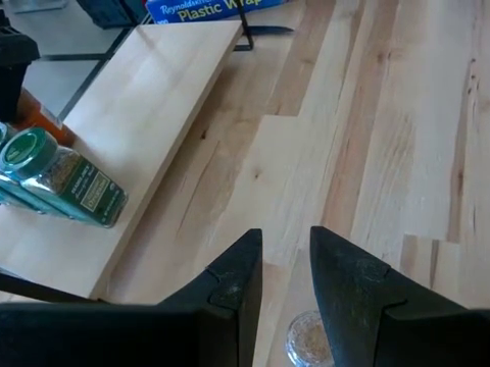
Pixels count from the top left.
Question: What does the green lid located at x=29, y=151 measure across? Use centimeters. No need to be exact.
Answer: 4

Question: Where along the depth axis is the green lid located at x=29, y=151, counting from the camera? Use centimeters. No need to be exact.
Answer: 25

